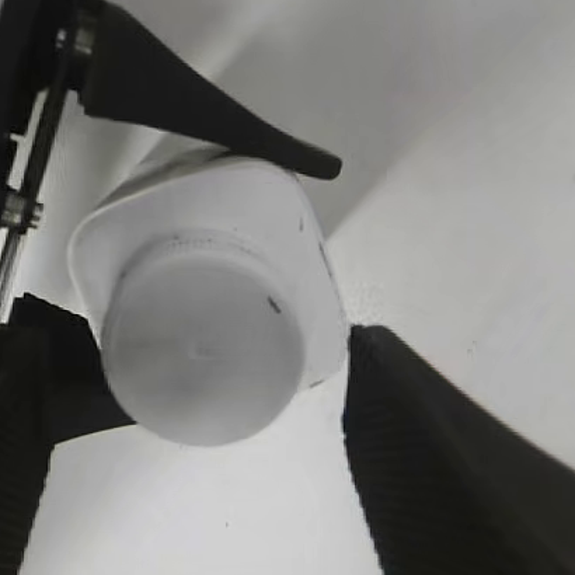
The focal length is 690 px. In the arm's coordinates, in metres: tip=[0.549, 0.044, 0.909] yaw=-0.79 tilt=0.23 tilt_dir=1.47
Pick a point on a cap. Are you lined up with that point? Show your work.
Cap: pixel (199, 344)
Spot straight below the gripper: (204, 361)
Gap right in the image ≈ -0.001 m
Gap up in the image ≈ 0.004 m
Image right, in the arm's axes = (cos(yaw), sin(yaw)) = (cos(-0.79), sin(-0.79)) = (0.704, -0.710)
Image up, in the arm's axes = (-sin(yaw), cos(yaw)) = (0.710, 0.704)
Move = gap right * image right + gap up * image up = -0.001 * (0.704, -0.710) + 0.004 * (0.710, 0.704) = (0.002, 0.004) m
Goal = tip + move = (0.549, 0.044) + (0.002, 0.004) = (0.551, 0.048) m
Distance to move = sqrt(0.002^2 + 0.004^2) = 0.004 m
Lined up (within 0.02 m)? 0.004 < 0.02, so yes
